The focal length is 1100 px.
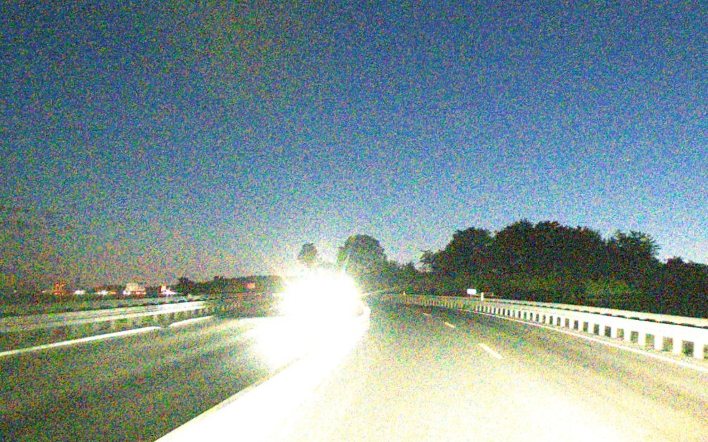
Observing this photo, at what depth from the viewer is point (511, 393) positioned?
15.4m

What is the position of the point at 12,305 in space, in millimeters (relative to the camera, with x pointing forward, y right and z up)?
(24387, -7291, -1762)

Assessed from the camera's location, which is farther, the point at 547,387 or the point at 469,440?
the point at 547,387

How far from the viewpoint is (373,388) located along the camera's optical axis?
636 inches

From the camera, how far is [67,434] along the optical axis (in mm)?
11168

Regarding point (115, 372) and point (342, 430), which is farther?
point (115, 372)

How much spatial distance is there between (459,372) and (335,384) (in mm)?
3147

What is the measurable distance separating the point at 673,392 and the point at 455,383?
132 inches

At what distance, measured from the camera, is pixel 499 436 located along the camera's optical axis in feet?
36.2

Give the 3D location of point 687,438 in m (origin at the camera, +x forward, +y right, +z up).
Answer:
(10.86, 3.40, -2.11)

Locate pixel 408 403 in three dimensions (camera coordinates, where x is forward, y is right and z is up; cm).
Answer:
(1400, 70, -224)

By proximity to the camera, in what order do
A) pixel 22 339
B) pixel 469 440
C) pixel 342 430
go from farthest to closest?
pixel 22 339 > pixel 342 430 > pixel 469 440

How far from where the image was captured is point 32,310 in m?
25.5

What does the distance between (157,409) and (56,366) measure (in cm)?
719

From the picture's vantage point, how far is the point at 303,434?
11097 mm

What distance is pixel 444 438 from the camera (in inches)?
429

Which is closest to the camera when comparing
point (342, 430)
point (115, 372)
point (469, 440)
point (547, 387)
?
point (469, 440)

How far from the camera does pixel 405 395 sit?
15069 mm

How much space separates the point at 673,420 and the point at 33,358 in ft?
45.5

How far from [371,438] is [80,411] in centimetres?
411

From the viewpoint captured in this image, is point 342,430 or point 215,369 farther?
point 215,369

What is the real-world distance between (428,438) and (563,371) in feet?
30.6

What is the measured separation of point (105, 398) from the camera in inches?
577
